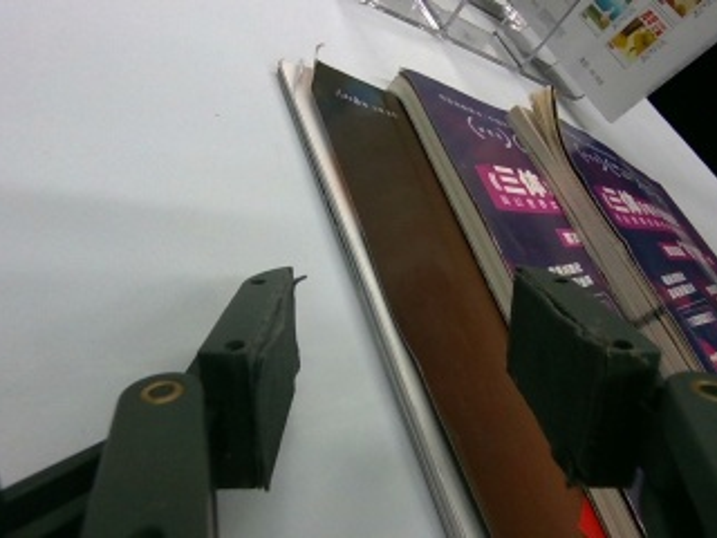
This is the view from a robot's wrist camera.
pixel column 258, row 220 compared to pixel column 66, row 173, nearer:
pixel column 66, row 173
less depth (pixel column 153, row 368 vs pixel column 480, row 460):
pixel column 153, row 368
depth to pixel column 662, row 400:
66 mm
measured distance pixel column 662, row 400 to pixel column 153, row 368:
90 mm
